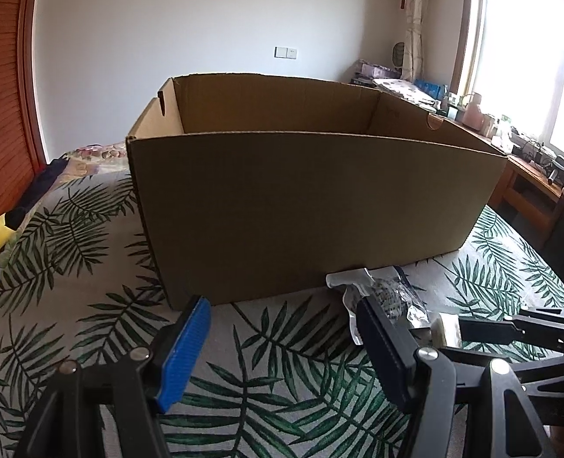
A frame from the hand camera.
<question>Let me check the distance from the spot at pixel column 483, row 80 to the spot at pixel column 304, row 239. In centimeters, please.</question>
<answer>204.1 centimeters</answer>
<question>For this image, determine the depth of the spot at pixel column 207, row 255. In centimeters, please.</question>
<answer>14.3 centimeters</answer>
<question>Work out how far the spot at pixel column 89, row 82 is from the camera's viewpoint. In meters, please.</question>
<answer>1.293 meters</answer>
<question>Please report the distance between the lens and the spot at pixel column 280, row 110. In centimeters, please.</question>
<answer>32.7 centimeters</answer>
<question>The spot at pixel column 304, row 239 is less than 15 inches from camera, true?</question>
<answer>yes</answer>
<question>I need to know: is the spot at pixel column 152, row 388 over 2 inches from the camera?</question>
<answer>yes</answer>
